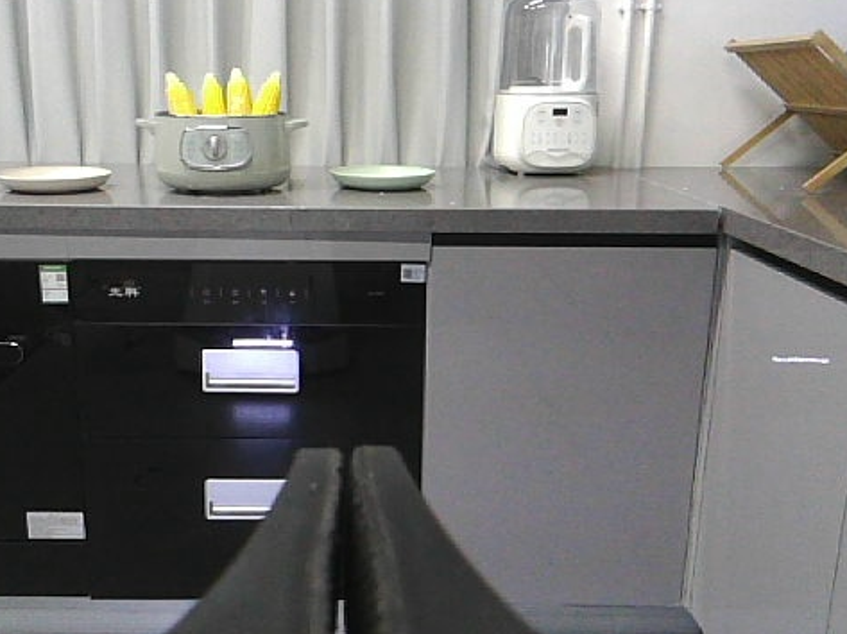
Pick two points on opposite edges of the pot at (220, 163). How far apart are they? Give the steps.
Actual size ≈ 12.6 cm
Edge pixels: (220, 192), (222, 117)
Size in pixels = √((222 - 220)² + (192 - 117)²) = 75 px
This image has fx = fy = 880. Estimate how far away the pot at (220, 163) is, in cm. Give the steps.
Depth = focal length × actual size / size in pixels = 880 × 12.6 / 75 = 147.8 cm
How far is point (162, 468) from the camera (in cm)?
154.1
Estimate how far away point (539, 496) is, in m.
1.554
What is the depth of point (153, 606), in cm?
160.9
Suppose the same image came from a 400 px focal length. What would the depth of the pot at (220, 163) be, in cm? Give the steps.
Depth = focal length × actual size / size in pixels = 400 × 12.6 / 75 = 67.2 cm
